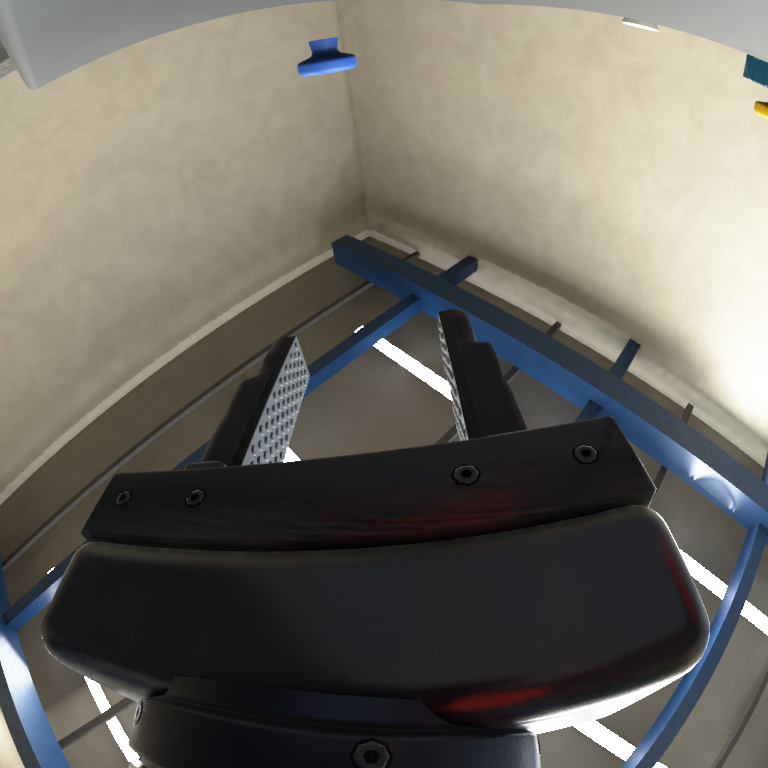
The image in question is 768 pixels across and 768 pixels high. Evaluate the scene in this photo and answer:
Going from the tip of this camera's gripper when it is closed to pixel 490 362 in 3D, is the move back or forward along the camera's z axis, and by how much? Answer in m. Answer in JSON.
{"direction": "back", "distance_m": 0.046}

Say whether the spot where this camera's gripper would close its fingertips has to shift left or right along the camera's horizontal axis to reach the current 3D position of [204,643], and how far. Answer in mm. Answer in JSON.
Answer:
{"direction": "left", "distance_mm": 19}

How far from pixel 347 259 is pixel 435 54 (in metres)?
3.112

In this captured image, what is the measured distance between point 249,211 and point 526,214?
12.039ft

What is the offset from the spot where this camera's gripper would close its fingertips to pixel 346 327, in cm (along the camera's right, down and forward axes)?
(-50.1, -74.7, 508.4)

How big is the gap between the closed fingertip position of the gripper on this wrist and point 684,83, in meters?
3.914

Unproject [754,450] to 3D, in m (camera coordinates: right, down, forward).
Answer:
(4.454, 0.799, 3.165)

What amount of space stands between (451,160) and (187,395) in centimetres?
460.7

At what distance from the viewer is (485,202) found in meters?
4.471

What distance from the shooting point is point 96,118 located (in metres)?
2.742

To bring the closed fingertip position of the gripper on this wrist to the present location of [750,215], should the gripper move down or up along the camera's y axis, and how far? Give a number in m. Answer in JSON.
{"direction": "up", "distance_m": 1.451}

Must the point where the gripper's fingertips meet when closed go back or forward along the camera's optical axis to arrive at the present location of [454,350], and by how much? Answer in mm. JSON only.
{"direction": "back", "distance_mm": 35}

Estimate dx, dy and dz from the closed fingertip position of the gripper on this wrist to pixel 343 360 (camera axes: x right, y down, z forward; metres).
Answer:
(-0.445, -0.246, 4.182)

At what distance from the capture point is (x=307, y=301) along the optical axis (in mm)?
5708

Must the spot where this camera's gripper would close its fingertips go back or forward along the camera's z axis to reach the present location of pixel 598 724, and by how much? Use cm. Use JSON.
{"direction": "forward", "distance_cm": 184.5}

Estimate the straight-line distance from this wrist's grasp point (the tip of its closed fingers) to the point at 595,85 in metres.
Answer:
4.101

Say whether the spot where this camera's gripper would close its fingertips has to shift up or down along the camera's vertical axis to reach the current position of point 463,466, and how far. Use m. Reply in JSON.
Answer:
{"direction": "down", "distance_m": 0.029}

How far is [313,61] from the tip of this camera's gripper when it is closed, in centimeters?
19.5

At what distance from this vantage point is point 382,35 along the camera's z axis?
3622 mm

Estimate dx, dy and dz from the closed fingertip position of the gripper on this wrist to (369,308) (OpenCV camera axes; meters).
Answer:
(-0.199, -1.047, 5.291)
